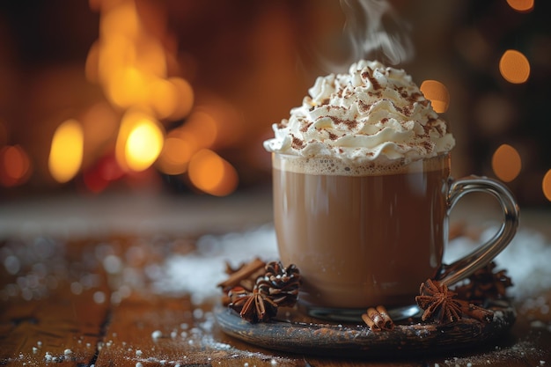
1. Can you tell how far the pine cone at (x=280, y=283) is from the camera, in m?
Looks like 0.494 m.
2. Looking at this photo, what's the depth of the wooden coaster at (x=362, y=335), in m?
Close to 0.461 m.
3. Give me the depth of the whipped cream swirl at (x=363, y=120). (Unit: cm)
The depth is 48.9 cm.
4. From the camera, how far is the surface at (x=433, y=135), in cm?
It's roughly 49.2 cm from the lens.
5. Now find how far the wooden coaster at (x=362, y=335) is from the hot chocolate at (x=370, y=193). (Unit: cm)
My estimate is 7.0 cm.
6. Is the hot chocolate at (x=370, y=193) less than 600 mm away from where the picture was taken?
yep
